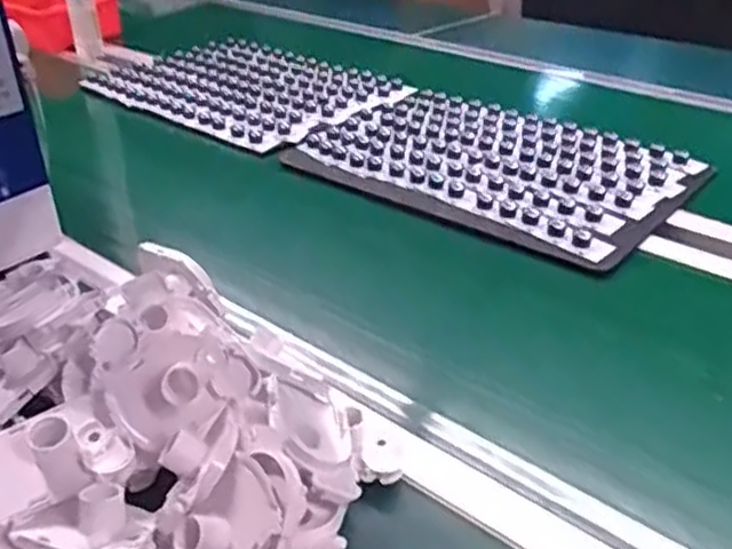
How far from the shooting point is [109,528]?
469mm

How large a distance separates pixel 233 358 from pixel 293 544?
0.14 metres

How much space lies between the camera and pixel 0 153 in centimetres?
75.3

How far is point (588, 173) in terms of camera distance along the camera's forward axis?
97.5 centimetres

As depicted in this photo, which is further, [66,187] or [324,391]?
[66,187]

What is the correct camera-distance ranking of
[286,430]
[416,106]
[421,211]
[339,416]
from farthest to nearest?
1. [416,106]
2. [421,211]
3. [339,416]
4. [286,430]

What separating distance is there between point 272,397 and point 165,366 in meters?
0.08

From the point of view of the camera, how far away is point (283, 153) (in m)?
1.05

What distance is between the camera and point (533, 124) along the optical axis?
111.6 centimetres

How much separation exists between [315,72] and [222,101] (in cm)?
18.2

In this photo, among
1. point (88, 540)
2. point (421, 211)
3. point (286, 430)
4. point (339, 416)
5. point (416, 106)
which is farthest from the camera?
point (416, 106)

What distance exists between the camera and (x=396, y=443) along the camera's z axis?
1.952ft

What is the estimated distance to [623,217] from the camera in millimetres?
896

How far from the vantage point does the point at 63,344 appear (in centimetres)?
59.5

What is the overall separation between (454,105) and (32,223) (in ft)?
2.14

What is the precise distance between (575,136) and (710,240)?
0.27m

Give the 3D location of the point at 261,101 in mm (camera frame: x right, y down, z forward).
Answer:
(-162, -269, 1188)

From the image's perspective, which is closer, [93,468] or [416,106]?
[93,468]

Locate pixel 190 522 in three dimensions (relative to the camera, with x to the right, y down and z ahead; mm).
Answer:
(-111, 156, 481)

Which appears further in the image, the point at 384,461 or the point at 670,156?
the point at 670,156

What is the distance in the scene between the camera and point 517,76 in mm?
2239

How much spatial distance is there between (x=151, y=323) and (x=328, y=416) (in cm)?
17.2

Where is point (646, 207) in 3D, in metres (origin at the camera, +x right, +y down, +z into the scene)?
(0.333, -0.079, 0.918)
